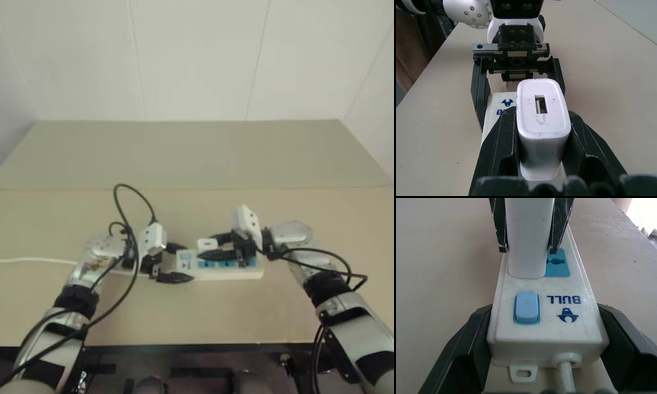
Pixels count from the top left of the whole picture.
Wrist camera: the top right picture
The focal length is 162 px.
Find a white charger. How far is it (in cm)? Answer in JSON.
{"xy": [542, 122], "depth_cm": 6.9}
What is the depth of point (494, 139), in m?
0.065
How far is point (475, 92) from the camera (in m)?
0.144
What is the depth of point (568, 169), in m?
0.073
